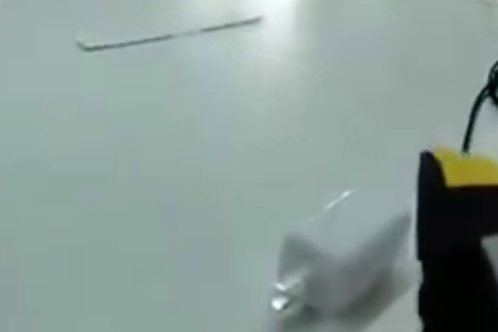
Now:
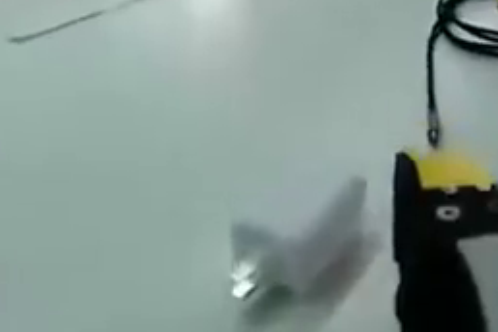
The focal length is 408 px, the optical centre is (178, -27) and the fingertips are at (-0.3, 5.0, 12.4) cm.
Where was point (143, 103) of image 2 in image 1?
[206, 126]
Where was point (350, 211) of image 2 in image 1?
[390, 244]
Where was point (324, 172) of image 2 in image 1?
[370, 204]
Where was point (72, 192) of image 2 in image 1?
[123, 196]
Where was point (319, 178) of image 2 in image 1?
[365, 209]
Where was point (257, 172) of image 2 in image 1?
[307, 202]
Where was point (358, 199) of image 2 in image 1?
[398, 235]
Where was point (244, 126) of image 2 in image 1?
[299, 160]
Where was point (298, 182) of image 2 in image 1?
[348, 209]
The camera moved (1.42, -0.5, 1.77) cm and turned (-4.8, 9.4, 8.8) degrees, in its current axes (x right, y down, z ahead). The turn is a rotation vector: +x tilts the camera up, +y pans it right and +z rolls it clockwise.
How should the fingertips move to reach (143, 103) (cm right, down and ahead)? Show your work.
In image 1: (206, 126)
Lens distortion: too large to triangulate
Estimated depth ≈ 29.7 cm
Right of the camera ≈ -2.6 cm
Down from the camera ≈ 9.8 cm
From the fingertips = (right, down, depth) − fingertips = (-2.6, 9.8, 29.7) − (-0.3, 5.0, 12.4) = (-2.3, 4.8, 17.3) cm
Would the fingertips close on that exact spot? no
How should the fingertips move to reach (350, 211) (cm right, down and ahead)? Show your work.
In image 1: (390, 244)
Lens distortion: too large to triangulate
Estimated depth ≈ 12.9 cm
Right of the camera ≈ 6.7 cm
Down from the camera ≈ 9.3 cm
From the fingertips = (right, down, depth) − fingertips = (6.7, 9.3, 12.9) − (-0.3, 5.0, 12.4) = (7.0, 4.3, 0.5) cm
Would the fingertips close on that exact spot? no
